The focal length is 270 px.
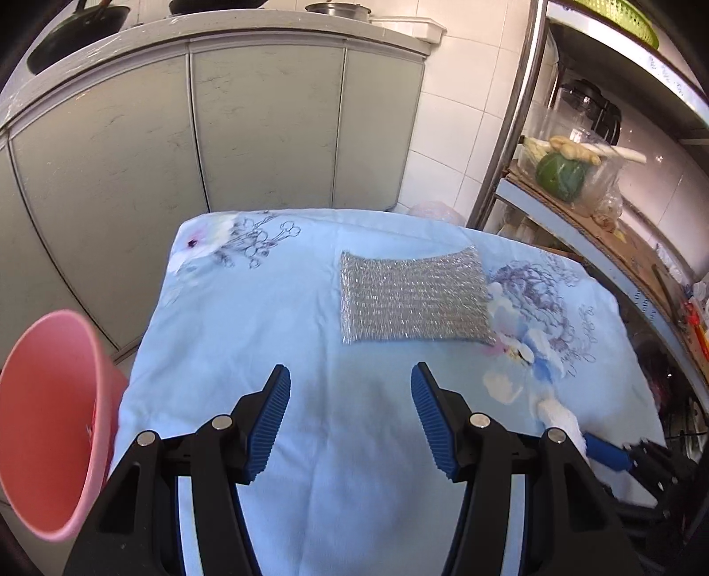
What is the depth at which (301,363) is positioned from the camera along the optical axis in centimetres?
17.7

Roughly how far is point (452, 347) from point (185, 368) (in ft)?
0.642

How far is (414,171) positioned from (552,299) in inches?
35.76

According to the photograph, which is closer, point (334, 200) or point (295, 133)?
point (295, 133)

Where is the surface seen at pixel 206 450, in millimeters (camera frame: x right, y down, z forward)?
(-41, 43, 61)

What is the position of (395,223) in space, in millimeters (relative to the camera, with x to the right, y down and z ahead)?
(45, -80, 273)

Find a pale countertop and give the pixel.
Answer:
(248,26)

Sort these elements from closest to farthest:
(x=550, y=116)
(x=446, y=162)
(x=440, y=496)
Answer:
(x=440, y=496) → (x=550, y=116) → (x=446, y=162)

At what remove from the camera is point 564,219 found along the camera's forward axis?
35.3cm

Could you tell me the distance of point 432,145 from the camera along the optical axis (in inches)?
34.48

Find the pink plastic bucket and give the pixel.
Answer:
(48,425)

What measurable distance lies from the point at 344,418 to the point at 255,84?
2.080 feet

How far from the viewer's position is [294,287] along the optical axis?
0.218 meters

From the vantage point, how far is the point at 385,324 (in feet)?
0.649

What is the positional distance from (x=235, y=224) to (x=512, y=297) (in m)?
0.283

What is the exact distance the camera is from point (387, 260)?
0.241m

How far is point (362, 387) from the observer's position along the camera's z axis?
0.171 meters

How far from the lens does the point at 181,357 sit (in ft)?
0.534

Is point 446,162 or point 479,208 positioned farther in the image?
point 446,162
